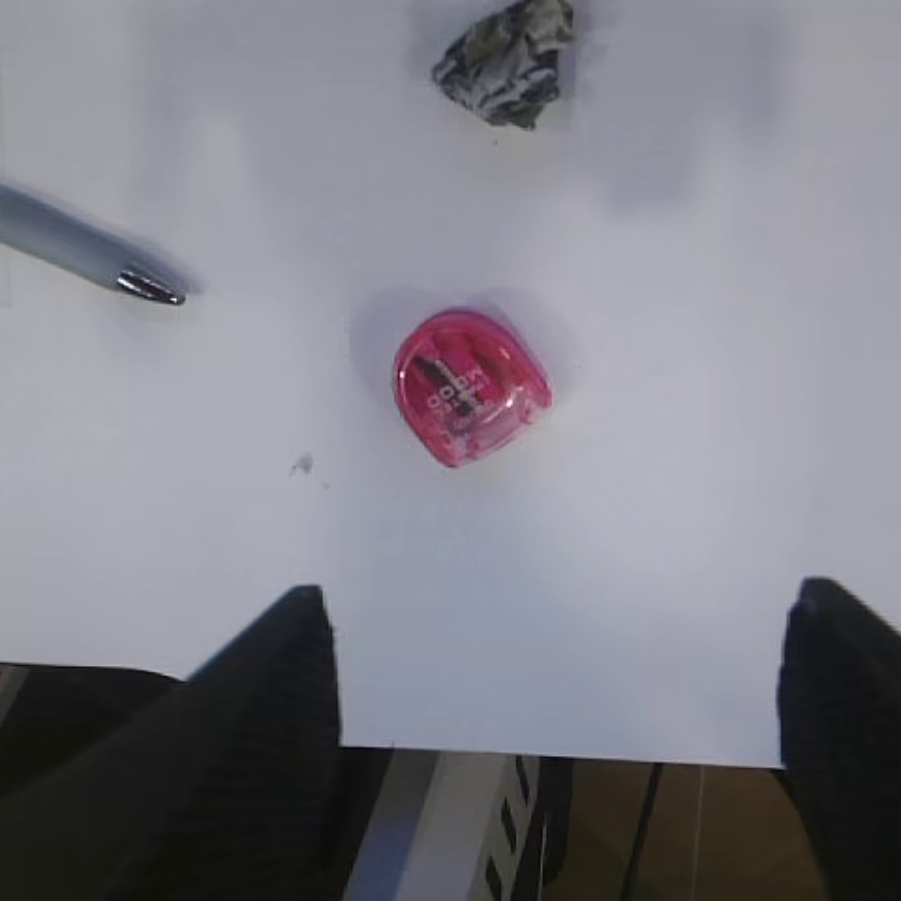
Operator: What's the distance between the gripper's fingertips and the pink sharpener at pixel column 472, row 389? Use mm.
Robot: About 134 millimeters.
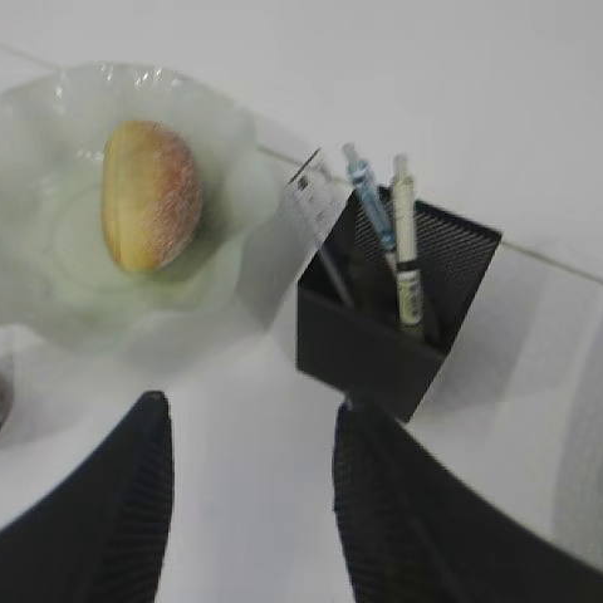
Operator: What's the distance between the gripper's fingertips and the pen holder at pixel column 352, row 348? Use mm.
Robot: About 184 millimeters.
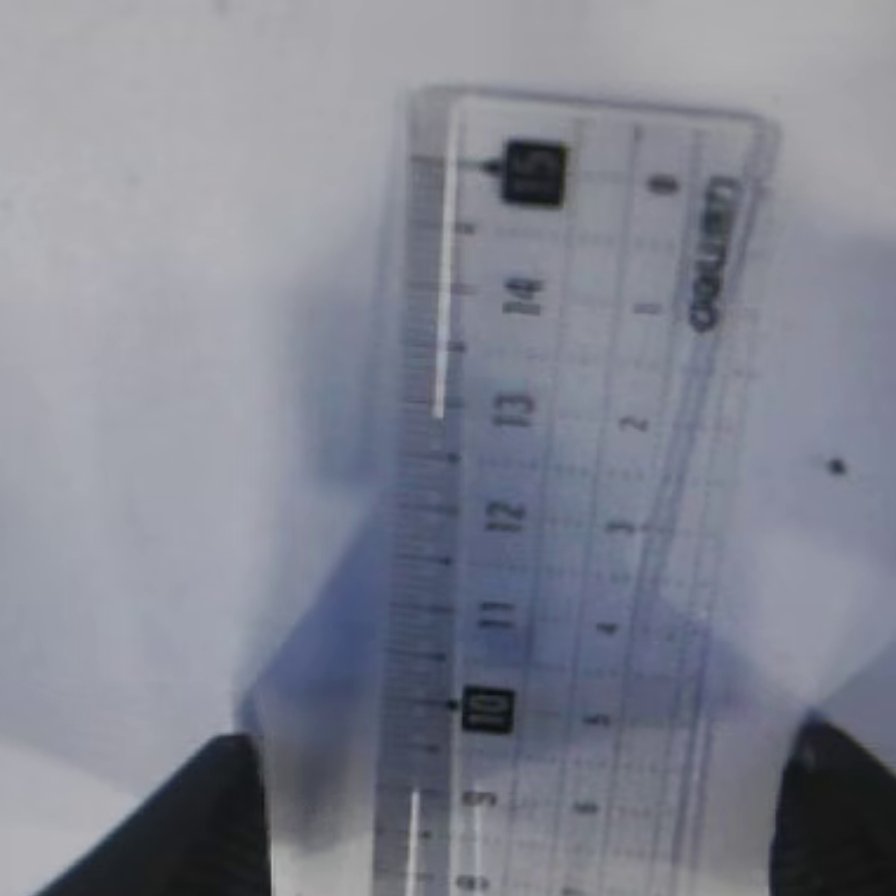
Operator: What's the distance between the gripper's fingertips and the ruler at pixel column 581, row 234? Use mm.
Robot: About 55 millimeters.
